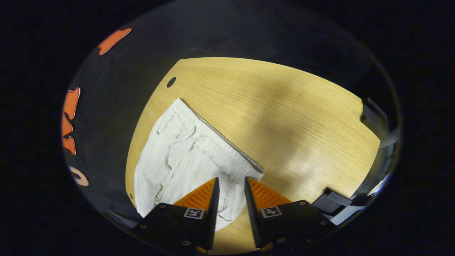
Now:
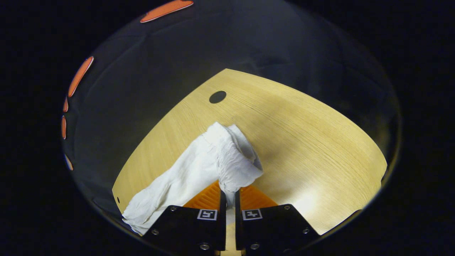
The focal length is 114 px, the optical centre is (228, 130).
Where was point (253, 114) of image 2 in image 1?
[190, 86]
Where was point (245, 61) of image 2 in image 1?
[194, 49]
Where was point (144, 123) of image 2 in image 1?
[131, 120]
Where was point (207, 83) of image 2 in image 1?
[167, 76]
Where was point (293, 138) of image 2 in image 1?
[213, 91]
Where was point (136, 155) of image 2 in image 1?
[132, 147]
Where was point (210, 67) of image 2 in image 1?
[165, 64]
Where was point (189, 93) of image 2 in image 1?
[156, 88]
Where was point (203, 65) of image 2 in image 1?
[159, 65]
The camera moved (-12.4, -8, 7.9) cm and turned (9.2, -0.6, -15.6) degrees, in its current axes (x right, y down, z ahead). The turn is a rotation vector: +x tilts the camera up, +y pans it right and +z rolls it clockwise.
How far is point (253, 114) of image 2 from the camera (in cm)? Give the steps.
Match in image 1: (190, 86)
Lens distortion: too large to triangulate
Estimated depth: about 23.7 cm
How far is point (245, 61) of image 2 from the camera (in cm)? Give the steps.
Match in image 1: (194, 49)
Lens distortion: too large to triangulate
Estimated depth: about 42.6 cm
